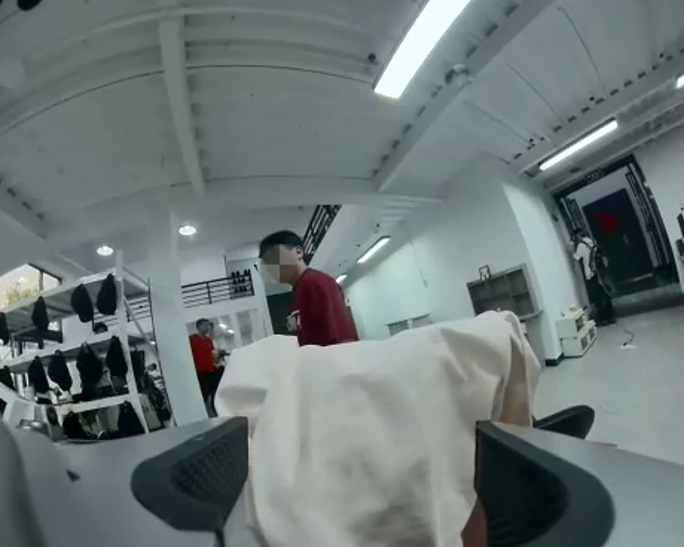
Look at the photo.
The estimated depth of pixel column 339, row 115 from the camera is 1.91 m.
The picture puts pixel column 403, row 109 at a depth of 1.93 m.
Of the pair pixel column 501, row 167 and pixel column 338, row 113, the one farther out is pixel column 501, row 167.
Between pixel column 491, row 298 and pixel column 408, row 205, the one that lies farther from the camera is pixel column 408, row 205.
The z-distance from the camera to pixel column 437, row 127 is 1.97 m.
